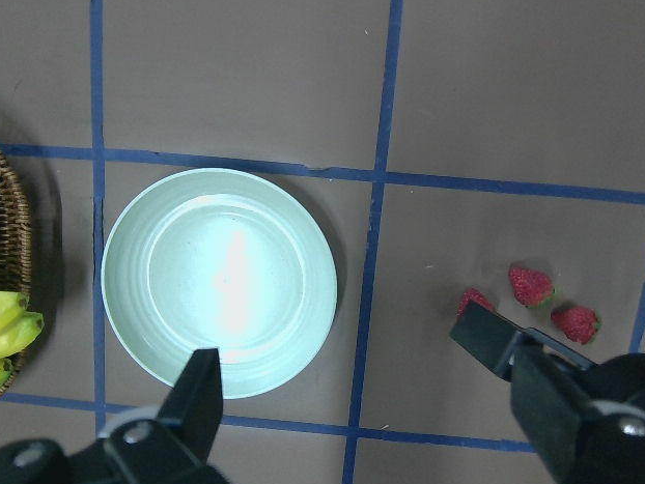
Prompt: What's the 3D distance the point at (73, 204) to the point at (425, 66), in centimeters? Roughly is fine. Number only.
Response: 32

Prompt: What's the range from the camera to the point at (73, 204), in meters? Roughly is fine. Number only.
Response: 0.42

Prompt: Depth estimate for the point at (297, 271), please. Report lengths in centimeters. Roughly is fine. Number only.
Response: 41

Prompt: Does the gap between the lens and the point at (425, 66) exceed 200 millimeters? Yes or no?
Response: yes

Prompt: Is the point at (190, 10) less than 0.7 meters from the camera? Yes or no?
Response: yes

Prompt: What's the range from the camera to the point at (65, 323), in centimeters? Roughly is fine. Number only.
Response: 44

